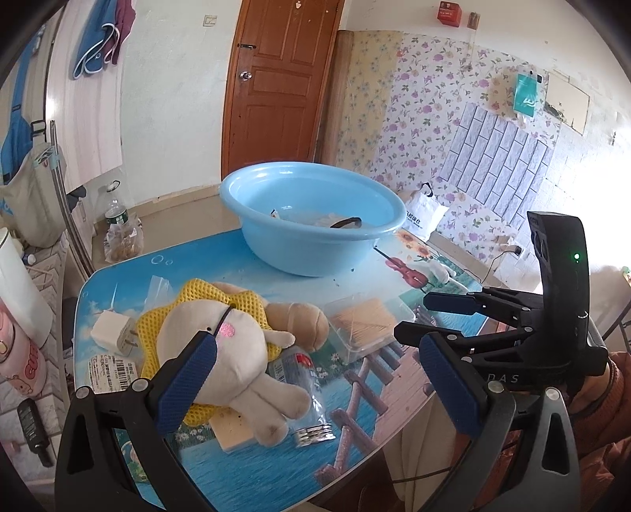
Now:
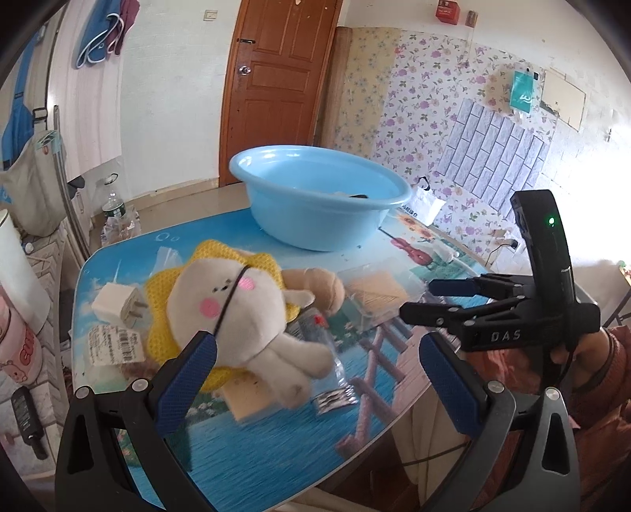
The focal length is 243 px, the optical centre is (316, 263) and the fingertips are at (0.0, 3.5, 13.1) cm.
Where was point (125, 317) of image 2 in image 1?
[121, 345]
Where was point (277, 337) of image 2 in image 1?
[258, 378]
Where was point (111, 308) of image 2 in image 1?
[108, 337]
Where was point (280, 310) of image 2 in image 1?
[262, 351]
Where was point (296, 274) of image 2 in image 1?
[281, 310]
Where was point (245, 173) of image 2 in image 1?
[233, 201]
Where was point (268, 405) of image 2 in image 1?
[251, 438]
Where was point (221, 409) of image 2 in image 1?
[210, 435]
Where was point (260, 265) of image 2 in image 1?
[244, 304]
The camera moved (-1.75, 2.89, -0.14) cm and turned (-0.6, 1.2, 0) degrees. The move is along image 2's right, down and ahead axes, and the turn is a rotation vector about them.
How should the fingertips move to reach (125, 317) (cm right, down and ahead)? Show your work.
Match in image 1: (121, 345)
Lens distortion: too large to triangulate
Depth by eye ≈ 16.4 cm
Right of the camera ≈ -17.2 cm
Down from the camera ≈ 4.8 cm
From the fingertips = (right, down, depth) - fingertips = (-17.2, 4.8, 16.4) - (0.0, 3.5, 13.1) = (-17.2, 1.3, 3.3) cm
Between the fingers? no
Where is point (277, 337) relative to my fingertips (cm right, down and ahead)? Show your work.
Match in image 1: (258, 378)
Lens distortion: too large to triangulate
Depth by eye ≈ 15.0 cm
Right of the camera ≈ -2.5 cm
Down from the camera ≈ 4.8 cm
From the fingertips = (right, down, depth) - fingertips = (-2.5, 4.8, 15.0) - (0.0, 3.5, 13.1) = (-2.5, 1.3, 1.9) cm
Between the fingers? no
